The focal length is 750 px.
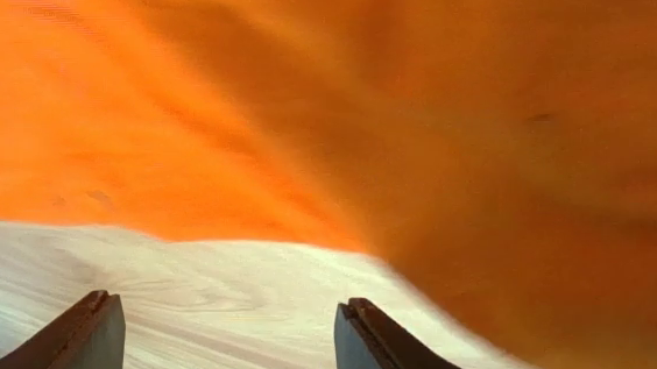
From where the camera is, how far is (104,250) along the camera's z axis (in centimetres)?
29.8

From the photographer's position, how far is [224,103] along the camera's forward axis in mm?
185

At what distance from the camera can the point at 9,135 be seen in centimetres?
25.7

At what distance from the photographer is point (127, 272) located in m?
0.300

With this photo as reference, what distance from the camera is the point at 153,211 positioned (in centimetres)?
24.0

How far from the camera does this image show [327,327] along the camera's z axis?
0.802ft

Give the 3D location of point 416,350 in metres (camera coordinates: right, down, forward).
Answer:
(0.012, 0.024, 0.108)

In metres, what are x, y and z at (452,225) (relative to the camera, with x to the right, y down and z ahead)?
(0.027, 0.009, 0.173)

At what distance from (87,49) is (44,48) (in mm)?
19

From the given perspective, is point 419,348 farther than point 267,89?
No

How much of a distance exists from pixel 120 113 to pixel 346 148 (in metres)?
0.075

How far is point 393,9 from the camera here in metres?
0.145

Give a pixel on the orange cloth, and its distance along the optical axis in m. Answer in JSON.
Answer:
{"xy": [280, 64], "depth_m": 0.168}

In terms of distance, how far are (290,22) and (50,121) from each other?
0.113m

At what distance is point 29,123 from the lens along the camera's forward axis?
0.244 meters

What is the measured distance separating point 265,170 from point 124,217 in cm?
7.8
